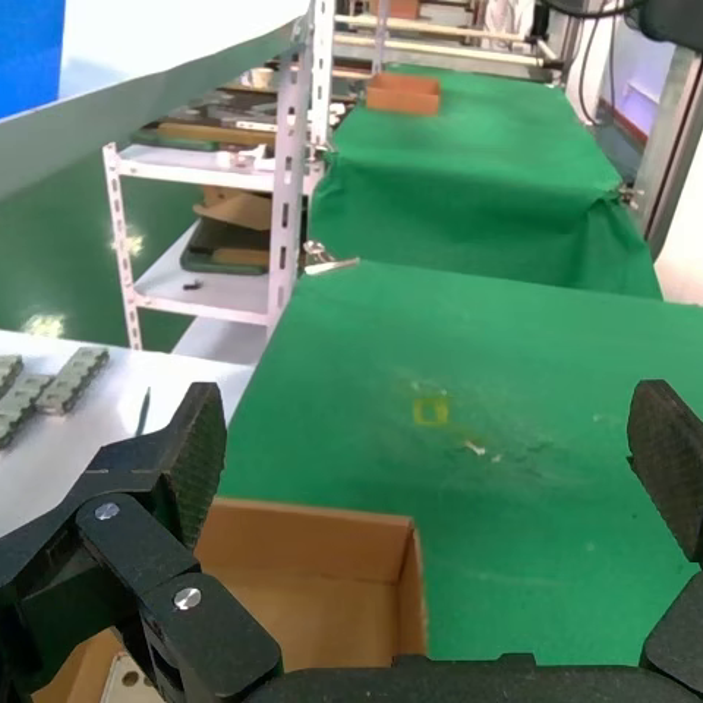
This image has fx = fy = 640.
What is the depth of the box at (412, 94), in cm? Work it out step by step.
Actual span ≈ 17.4 cm
Edge pixels: (366, 89), (439, 97)
Apparent span = √((439 − 366)² + (97 − 89)²) = 73 px
Distance from the camera = focal length × actual span ÷ apparent span = 640 × 17.4 ÷ 73 = 152.5 cm
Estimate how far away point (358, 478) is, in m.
0.481
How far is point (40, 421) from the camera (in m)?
0.659
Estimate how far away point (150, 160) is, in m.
1.374
